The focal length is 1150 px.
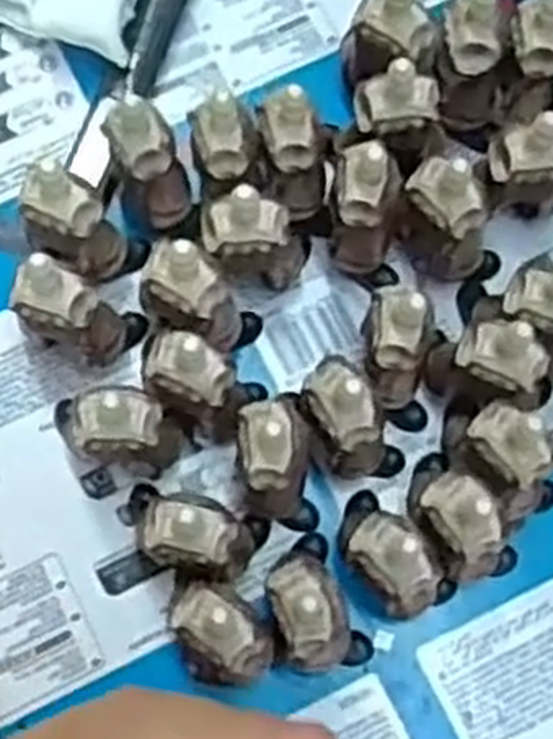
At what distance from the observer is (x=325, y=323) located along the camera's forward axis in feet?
1.14

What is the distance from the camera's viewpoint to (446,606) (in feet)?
1.06

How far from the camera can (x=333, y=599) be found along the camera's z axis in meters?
0.28

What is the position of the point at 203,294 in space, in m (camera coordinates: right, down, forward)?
(-0.019, -0.020, 0.301)

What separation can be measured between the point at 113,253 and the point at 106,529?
80 millimetres

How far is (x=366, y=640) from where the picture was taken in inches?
12.66

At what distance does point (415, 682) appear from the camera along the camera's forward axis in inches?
12.64

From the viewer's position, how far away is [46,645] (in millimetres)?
321

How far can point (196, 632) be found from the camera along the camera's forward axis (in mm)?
281

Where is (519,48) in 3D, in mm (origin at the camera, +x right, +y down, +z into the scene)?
(68, -89, 323)

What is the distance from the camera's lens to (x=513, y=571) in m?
0.33

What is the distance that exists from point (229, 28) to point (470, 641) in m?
0.20

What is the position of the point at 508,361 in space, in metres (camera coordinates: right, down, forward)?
(0.059, -0.002, 0.297)

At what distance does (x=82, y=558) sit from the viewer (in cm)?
32.7

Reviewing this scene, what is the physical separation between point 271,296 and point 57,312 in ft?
0.25
